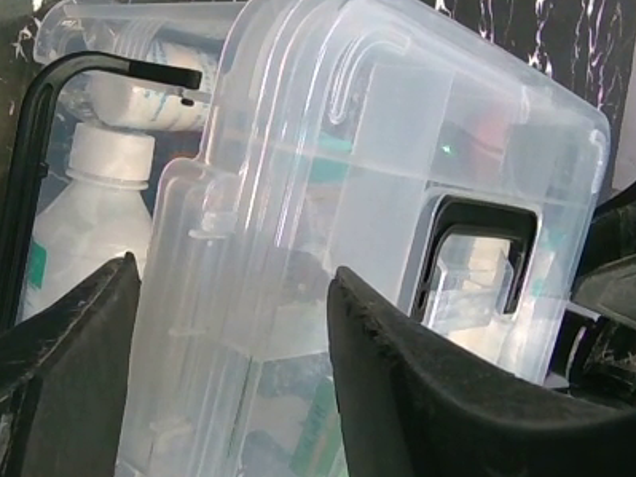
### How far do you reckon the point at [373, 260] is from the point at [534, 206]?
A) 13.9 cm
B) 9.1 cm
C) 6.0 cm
B

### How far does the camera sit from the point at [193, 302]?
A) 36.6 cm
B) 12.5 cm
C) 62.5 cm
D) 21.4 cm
B

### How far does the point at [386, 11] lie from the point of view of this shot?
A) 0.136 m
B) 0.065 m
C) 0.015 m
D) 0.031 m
A

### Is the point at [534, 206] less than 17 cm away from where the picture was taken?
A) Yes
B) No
B

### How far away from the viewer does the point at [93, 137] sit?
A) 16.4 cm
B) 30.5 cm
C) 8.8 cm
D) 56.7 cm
A

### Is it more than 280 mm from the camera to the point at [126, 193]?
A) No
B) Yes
A

